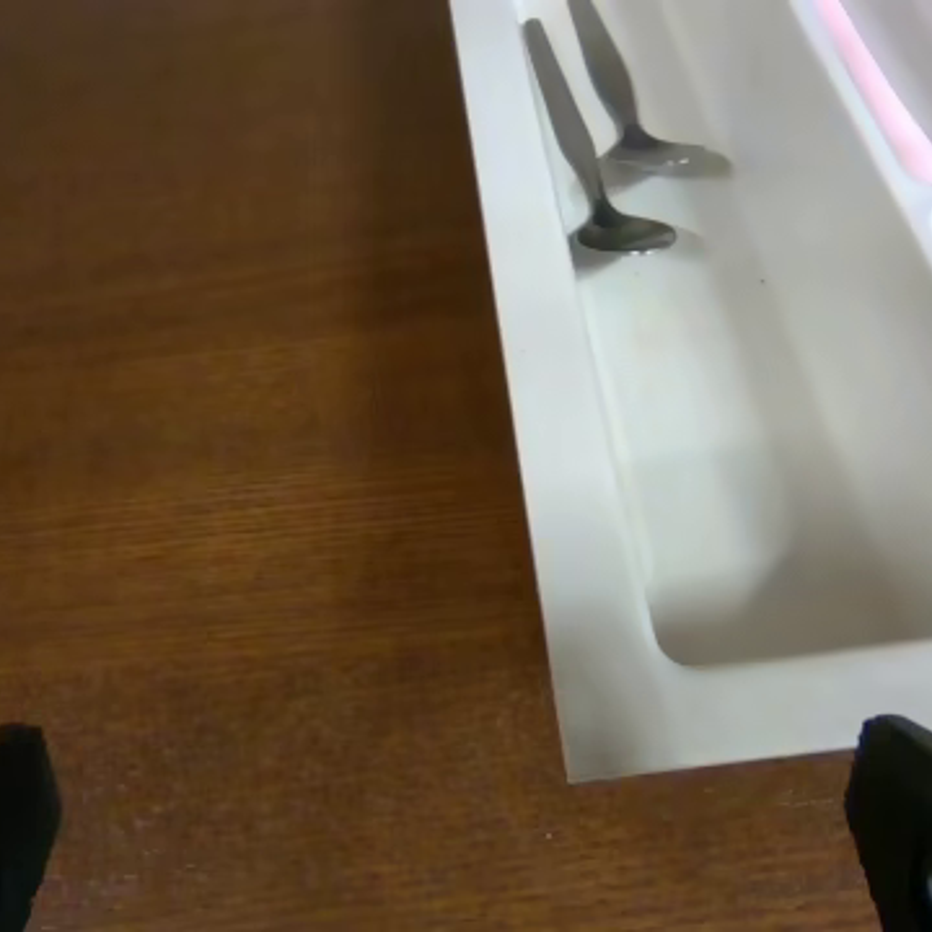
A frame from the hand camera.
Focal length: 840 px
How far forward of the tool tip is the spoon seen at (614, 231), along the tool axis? about 18.5 cm
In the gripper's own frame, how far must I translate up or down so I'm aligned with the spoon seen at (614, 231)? 2.5 cm up
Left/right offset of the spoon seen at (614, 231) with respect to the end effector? 4.6 cm right
